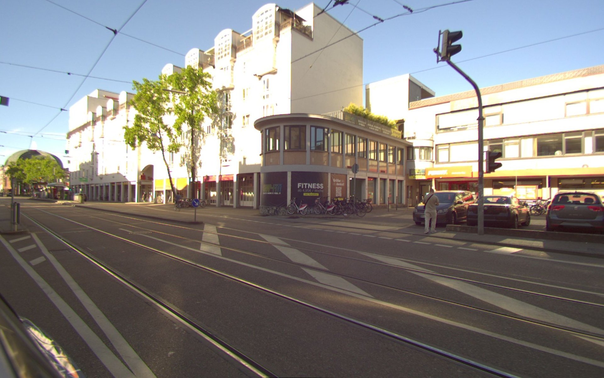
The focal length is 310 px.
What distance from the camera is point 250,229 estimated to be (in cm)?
1452

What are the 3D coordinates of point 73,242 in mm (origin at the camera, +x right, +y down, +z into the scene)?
(-6980, 1662, 9799)

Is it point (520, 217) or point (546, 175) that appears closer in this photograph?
point (520, 217)

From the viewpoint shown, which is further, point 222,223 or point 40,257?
point 222,223

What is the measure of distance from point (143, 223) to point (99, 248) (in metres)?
8.63

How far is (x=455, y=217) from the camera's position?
1356 centimetres

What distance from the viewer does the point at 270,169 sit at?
2187 centimetres

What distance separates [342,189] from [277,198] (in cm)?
507

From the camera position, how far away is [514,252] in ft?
30.1

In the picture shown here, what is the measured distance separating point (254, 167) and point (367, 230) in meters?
18.5

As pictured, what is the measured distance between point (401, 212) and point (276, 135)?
11730 mm

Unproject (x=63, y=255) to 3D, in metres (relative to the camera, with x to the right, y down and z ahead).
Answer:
(-5.86, 1.64, 7.85)

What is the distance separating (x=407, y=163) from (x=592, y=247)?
73.2 ft

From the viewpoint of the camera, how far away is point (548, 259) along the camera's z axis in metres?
8.30

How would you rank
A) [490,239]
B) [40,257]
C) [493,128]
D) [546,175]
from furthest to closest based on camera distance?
[493,128] > [546,175] > [490,239] > [40,257]

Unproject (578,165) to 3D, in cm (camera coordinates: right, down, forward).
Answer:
(2176, -165, 2429)

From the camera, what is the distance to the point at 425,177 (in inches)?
1213

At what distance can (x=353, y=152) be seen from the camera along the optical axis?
965 inches

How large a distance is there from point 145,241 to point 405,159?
26.6 m

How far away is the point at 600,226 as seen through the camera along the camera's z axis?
10.1 meters

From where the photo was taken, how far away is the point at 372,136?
26.0 metres

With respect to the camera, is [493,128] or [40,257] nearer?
[40,257]

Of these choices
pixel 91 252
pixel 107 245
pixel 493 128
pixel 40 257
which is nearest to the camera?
pixel 40 257
